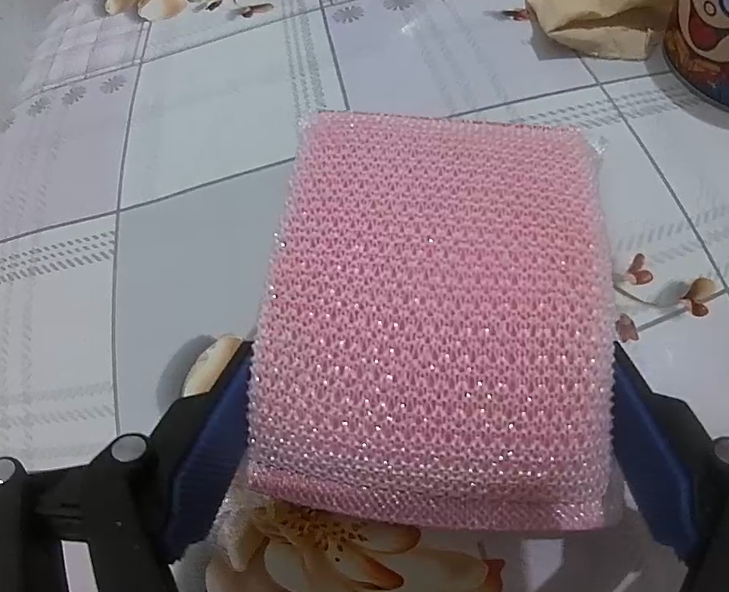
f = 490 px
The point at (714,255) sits 13.0 centimetres from the camera.
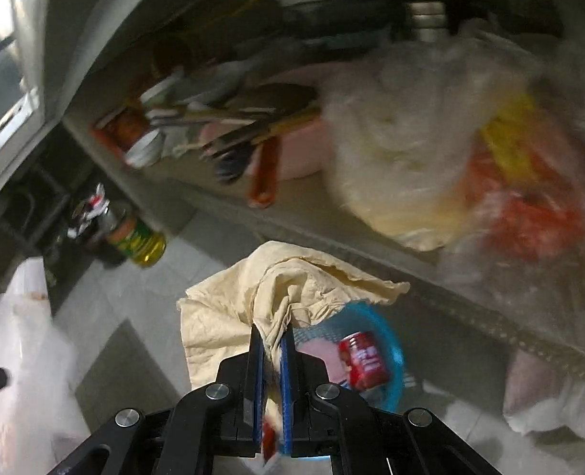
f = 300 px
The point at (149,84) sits 83.5 centimetres from the camera.
